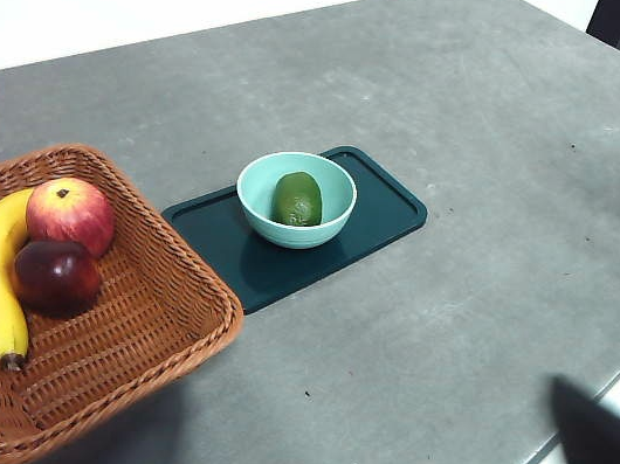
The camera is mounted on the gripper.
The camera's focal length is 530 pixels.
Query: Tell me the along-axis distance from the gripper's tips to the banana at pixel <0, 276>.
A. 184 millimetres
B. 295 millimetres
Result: B
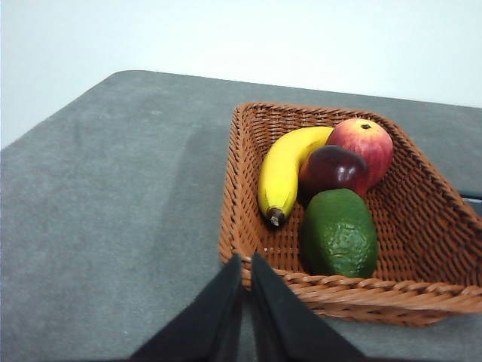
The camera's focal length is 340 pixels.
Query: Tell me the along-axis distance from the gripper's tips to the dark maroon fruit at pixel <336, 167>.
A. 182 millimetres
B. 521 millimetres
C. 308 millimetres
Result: A
